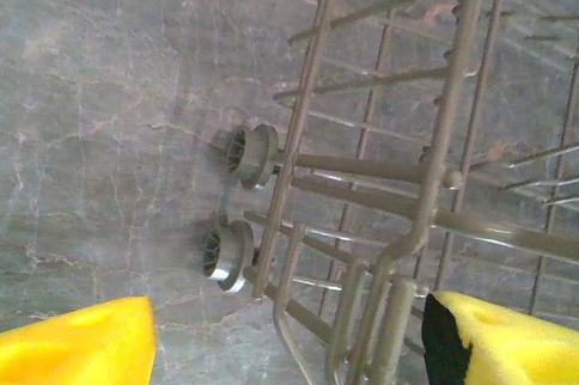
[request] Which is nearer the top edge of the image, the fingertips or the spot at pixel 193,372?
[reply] the fingertips
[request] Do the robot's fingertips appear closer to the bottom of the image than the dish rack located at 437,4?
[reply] yes
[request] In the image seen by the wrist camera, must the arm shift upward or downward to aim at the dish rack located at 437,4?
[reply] up
